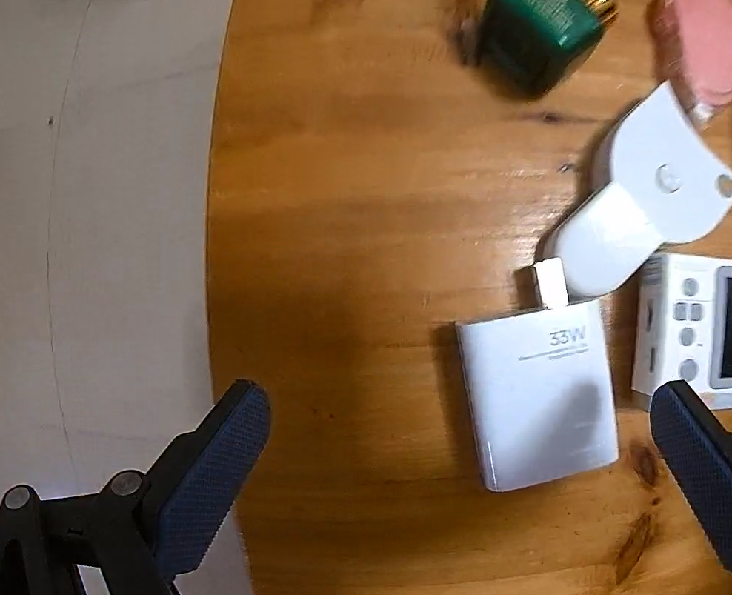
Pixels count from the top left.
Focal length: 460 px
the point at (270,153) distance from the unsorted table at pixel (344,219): 37 mm
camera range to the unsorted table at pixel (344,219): 151 mm
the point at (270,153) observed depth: 154 mm
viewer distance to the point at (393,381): 150 mm
